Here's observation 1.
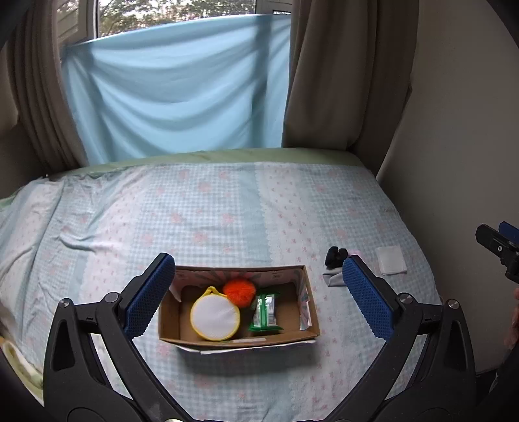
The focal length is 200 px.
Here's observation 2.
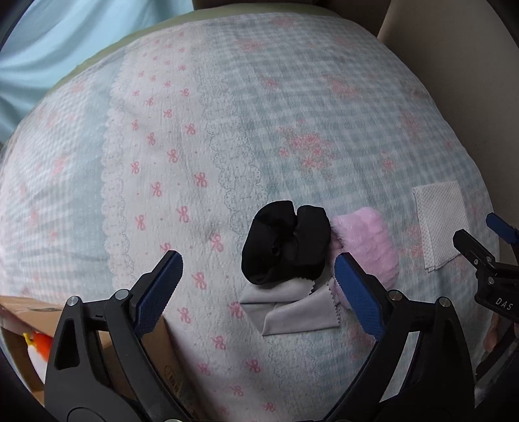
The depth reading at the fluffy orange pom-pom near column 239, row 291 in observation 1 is 39.7 cm.
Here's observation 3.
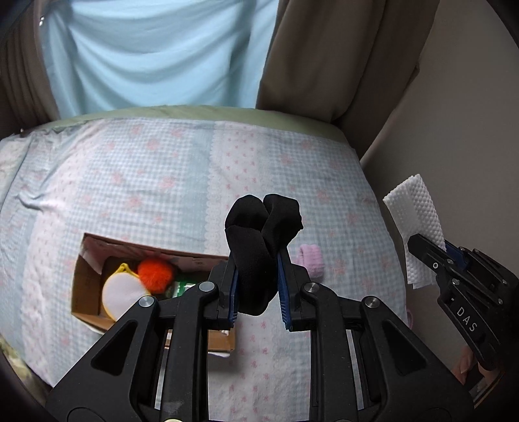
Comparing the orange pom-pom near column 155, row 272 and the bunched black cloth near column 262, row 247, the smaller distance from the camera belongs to the bunched black cloth.
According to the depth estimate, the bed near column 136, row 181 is 47.7 cm from the camera.
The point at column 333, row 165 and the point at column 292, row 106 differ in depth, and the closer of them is the point at column 333, row 165.
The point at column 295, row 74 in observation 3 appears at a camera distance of 63.2 cm.
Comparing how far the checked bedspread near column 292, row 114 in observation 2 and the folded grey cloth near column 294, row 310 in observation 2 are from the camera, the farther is the checked bedspread.
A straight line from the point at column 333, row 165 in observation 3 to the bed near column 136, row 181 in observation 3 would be 61.9 cm long.
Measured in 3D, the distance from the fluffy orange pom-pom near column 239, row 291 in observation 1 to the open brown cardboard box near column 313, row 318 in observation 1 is 16.8 cm.
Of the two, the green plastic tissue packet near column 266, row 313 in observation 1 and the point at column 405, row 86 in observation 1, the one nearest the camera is the green plastic tissue packet near column 266, row 313 in observation 1.
